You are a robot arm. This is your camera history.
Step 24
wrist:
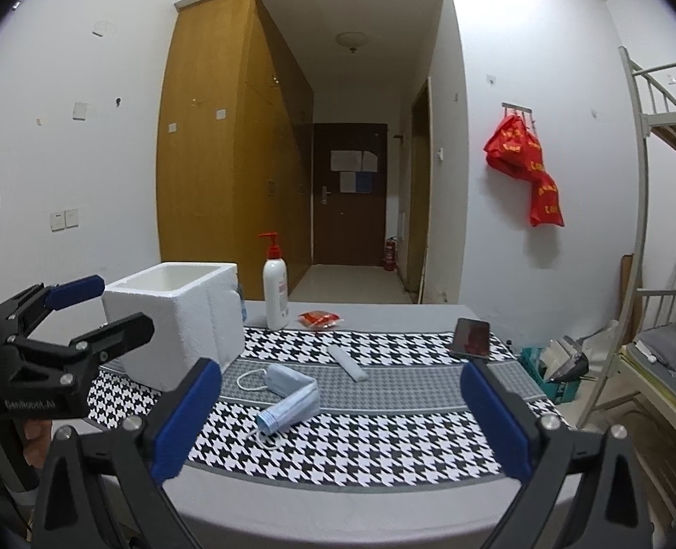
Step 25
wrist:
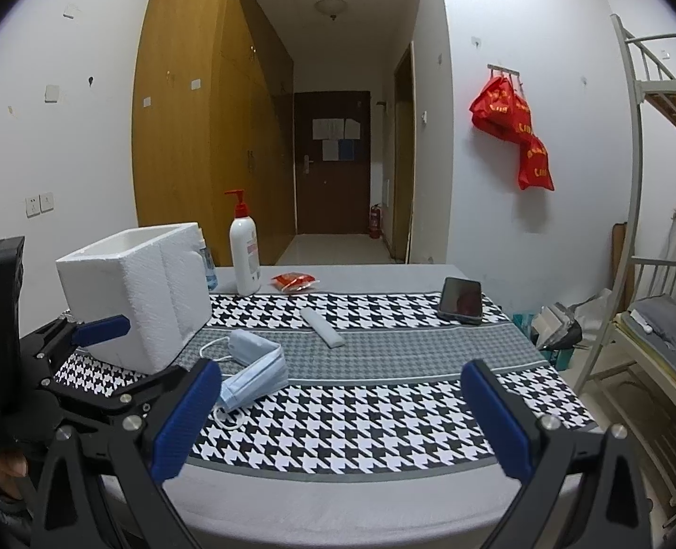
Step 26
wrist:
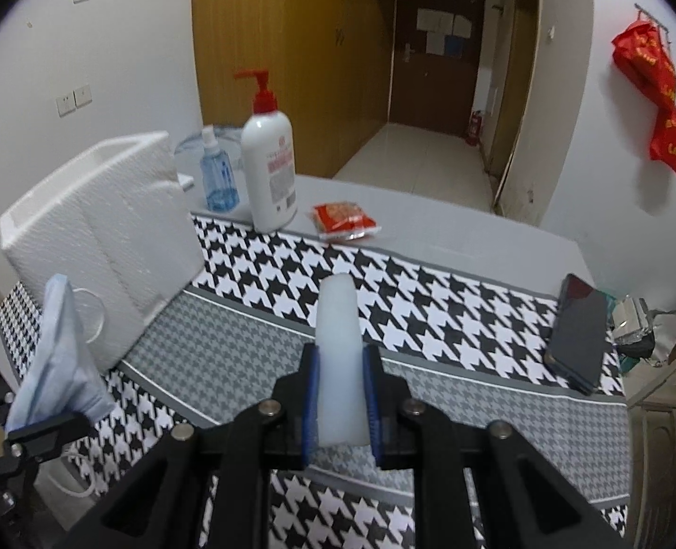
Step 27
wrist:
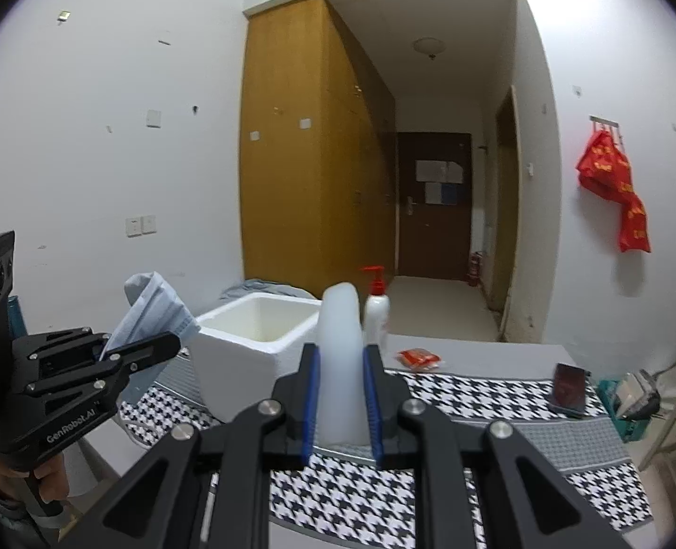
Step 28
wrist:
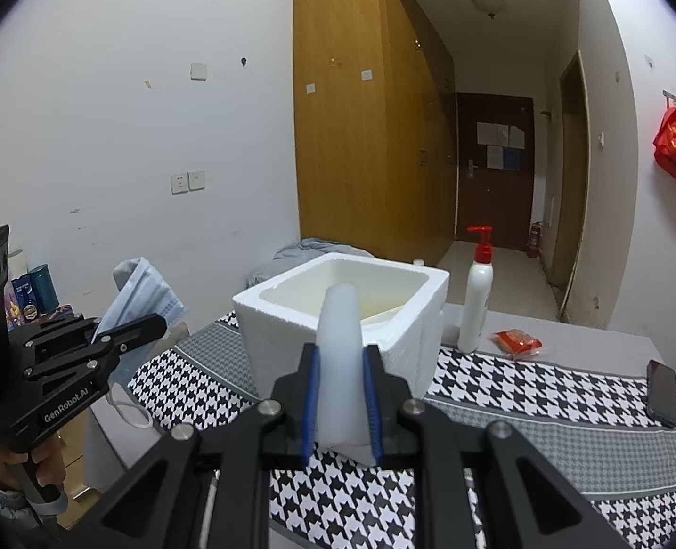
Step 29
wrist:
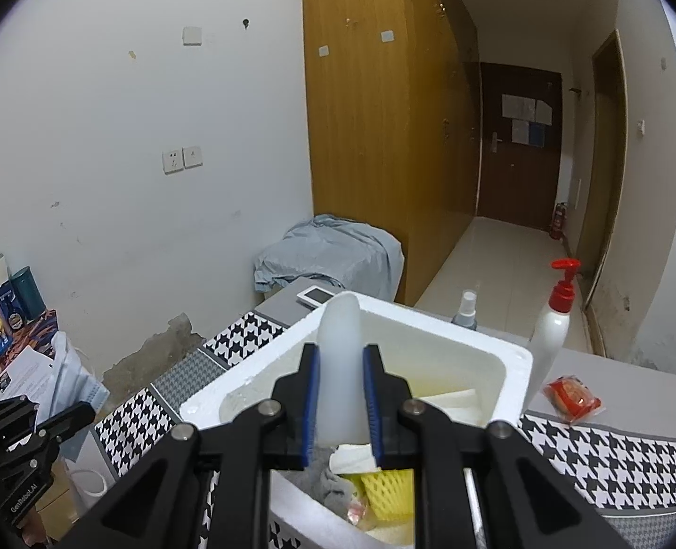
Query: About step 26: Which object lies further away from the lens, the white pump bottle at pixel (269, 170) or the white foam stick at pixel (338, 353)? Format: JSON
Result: {"result": "white pump bottle"}
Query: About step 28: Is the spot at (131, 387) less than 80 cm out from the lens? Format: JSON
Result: {"result": true}
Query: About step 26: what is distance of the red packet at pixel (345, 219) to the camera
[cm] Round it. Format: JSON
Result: {"result_cm": 34}
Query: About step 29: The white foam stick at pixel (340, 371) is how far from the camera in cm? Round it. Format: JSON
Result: {"result_cm": 12}
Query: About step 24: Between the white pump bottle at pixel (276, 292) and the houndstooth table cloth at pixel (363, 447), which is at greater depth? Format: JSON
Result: {"result": "white pump bottle"}
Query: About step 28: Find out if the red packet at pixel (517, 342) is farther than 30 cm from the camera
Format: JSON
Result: {"result": true}
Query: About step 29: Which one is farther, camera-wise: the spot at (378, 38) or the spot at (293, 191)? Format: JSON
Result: {"result": "spot at (293, 191)"}
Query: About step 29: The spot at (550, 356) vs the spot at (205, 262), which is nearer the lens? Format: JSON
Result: {"result": "spot at (550, 356)"}
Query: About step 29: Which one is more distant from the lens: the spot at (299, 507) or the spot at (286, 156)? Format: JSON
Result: {"result": "spot at (286, 156)"}
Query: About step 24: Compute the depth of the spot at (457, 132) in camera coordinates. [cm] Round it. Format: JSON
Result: {"result_cm": 141}
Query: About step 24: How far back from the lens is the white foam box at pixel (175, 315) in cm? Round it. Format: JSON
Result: {"result_cm": 31}
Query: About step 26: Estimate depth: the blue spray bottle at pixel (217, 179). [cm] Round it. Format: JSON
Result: {"result_cm": 37}
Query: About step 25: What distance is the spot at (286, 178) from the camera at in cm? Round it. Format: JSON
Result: {"result_cm": 338}
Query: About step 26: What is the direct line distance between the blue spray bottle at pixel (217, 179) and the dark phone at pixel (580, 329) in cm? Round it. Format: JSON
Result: {"result_cm": 50}
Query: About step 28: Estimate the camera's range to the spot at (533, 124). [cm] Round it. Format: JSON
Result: {"result_cm": 266}
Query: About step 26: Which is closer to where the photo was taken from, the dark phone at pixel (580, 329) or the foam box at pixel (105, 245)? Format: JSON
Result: {"result": "foam box"}
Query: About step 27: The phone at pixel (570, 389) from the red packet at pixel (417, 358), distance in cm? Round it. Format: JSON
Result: {"result_cm": 32}
